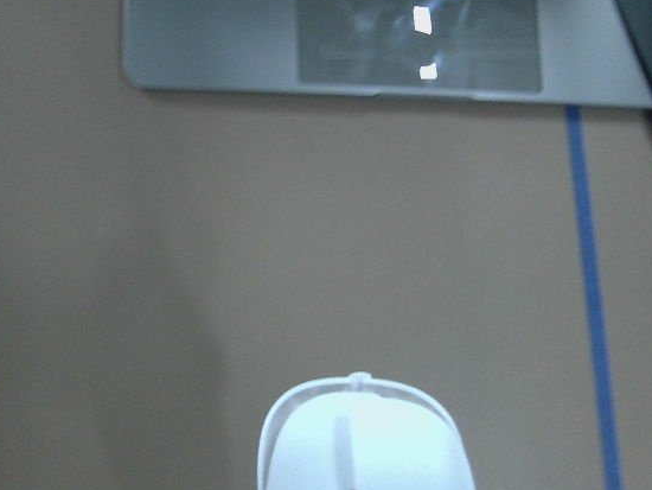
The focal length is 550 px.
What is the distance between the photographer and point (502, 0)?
0.311 m

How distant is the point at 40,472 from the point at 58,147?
0.152 meters

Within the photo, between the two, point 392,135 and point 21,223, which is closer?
point 21,223

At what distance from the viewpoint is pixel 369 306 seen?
0.945ft

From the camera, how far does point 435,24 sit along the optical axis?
304 mm

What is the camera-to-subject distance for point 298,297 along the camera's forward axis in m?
0.282

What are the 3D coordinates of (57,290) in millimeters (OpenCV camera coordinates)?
(-127, 21, 261)

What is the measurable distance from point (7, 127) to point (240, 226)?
0.119 m

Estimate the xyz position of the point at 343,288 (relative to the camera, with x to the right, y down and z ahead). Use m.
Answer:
(0.009, 0.023, 0.287)

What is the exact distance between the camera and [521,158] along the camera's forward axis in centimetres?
30.8

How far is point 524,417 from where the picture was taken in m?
0.296

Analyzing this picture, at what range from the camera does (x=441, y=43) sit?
0.305 m

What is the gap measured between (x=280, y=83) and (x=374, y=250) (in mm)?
100

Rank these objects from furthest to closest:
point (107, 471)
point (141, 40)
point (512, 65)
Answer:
point (512, 65)
point (141, 40)
point (107, 471)

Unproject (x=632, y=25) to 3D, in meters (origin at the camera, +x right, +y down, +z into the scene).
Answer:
(0.181, -0.130, 0.326)

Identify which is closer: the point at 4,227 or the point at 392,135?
the point at 4,227

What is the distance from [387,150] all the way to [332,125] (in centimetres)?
3.2

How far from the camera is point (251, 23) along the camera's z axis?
0.288 m

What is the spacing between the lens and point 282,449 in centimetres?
15.3

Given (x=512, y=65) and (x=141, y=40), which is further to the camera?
(x=512, y=65)

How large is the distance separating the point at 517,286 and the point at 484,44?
0.446ft

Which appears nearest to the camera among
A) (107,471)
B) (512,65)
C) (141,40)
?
(107,471)

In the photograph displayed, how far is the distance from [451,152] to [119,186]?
174 mm
